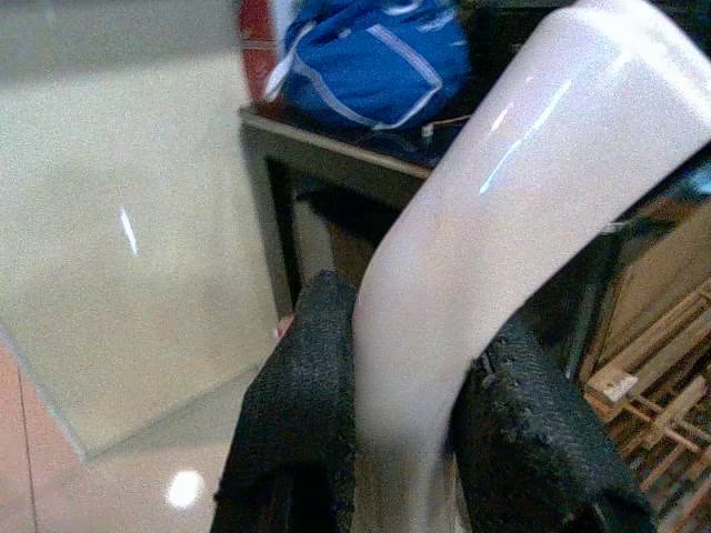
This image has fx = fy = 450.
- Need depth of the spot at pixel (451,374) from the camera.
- Around 0.066 meters.
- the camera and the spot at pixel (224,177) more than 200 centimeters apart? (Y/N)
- N
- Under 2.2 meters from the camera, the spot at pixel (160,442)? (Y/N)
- Y
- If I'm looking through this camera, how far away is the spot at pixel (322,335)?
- 0.066 meters, roughly.
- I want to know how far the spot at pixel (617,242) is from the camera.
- 0.390 meters.
